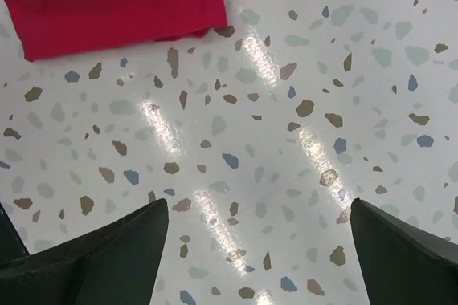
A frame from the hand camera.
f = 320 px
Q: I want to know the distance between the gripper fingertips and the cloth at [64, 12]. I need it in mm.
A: about 311 millimetres
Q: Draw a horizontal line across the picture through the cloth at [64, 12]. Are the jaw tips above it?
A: no
